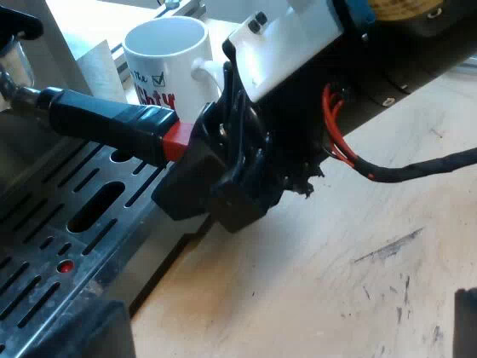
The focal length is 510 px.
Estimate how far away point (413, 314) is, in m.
0.37
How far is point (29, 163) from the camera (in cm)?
41.3
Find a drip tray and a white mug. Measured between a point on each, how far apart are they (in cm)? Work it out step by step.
Drip tray: at (86, 234), depth ~ 36.3 cm
White mug: at (162, 72), depth ~ 47.0 cm
Difference in the image plane ~ 14.7 cm
Depth difference = 47.0 - 36.3 = 10.7 cm
Distance = sqrt(difference in the image plane**2 + depth difference**2) = sqrt(14.7**2 + 10.7**2) = 18.2 cm
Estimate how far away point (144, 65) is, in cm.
46.8
